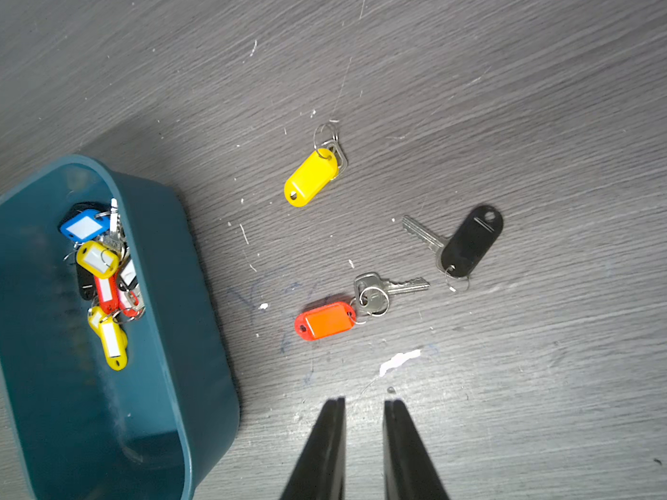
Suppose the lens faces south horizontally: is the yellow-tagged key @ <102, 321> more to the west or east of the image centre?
east
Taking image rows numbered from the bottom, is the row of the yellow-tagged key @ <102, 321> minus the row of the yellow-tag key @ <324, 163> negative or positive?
negative
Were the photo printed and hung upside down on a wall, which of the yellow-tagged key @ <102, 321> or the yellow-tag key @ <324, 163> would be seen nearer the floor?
the yellow-tag key
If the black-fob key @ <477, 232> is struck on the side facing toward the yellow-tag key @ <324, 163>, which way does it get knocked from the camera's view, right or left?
right
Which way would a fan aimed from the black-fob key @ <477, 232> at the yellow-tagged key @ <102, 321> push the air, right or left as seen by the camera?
left
